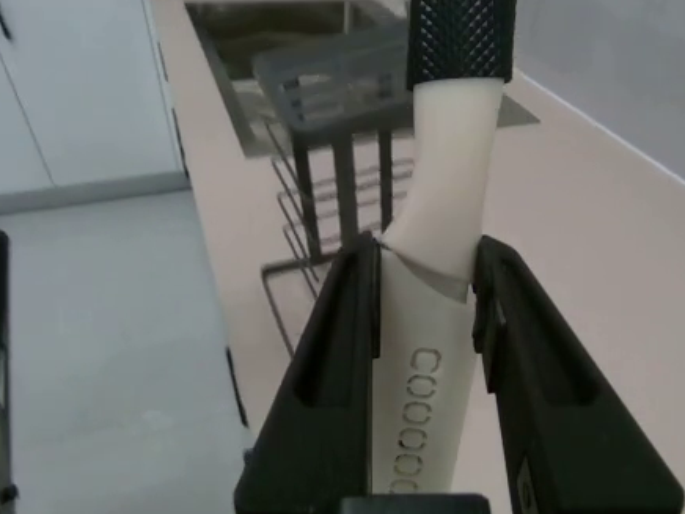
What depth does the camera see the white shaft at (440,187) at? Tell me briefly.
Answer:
Relative to the camera, the white shaft at (440,187) sits at a depth of 112 millimeters.
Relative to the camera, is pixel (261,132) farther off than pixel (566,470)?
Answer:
Yes.
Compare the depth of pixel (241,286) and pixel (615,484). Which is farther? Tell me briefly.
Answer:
Comparing pixel (615,484) and pixel (241,286), the more distant object is pixel (241,286).
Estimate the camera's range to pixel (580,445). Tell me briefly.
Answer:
The distance between the lens and pixel (580,445) is 67 millimeters.
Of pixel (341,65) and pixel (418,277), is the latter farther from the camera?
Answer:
No.
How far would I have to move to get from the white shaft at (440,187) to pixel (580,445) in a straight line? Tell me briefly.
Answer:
The actual distance between the white shaft at (440,187) and pixel (580,445) is close to 62 millimeters.
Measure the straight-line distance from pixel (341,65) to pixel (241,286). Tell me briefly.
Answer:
The distance from pixel (341,65) to pixel (241,286) is 174 millimeters.
